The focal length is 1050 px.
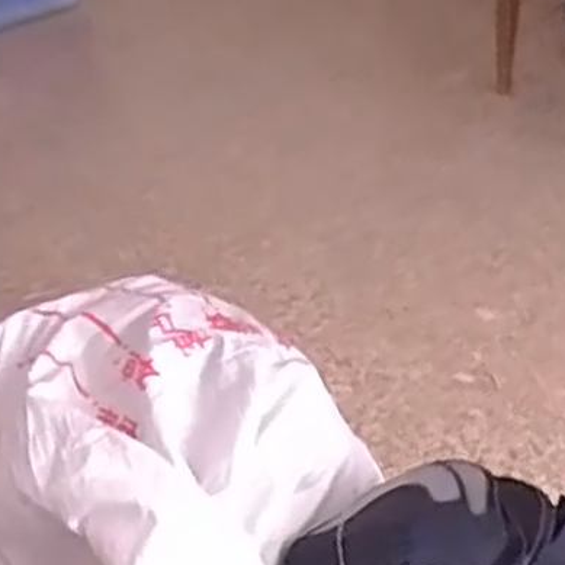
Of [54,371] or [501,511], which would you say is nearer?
[501,511]

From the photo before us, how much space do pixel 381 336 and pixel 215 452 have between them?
502 millimetres

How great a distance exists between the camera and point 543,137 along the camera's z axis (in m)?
1.73

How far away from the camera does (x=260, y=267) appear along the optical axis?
148.9cm

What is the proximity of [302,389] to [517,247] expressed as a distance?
609 mm

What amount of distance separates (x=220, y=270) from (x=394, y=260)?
0.25 metres

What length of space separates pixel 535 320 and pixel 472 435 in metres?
0.21

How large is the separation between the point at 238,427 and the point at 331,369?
1.460ft

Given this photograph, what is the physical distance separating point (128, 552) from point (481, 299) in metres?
0.70

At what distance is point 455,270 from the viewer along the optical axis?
1420 millimetres

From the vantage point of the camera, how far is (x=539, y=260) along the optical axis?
4.720 feet

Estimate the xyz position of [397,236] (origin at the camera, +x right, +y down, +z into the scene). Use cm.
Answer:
(16.3, -6.5, 147.8)

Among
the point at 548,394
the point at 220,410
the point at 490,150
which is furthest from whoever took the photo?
the point at 490,150

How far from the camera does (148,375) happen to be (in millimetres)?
927

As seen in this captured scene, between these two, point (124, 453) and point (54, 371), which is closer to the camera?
point (124, 453)

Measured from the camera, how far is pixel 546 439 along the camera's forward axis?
1.19m

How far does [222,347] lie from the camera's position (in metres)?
0.94

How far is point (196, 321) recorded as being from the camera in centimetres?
98.8

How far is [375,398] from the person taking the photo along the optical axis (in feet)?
4.19

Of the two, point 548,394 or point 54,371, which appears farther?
point 548,394

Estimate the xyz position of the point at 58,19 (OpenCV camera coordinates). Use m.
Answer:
(-0.439, -0.520, 2.180)

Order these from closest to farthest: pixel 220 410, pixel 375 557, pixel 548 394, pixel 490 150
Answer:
pixel 375 557 → pixel 220 410 → pixel 548 394 → pixel 490 150

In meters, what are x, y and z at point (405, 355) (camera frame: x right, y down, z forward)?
(0.157, 0.092, 1.320)
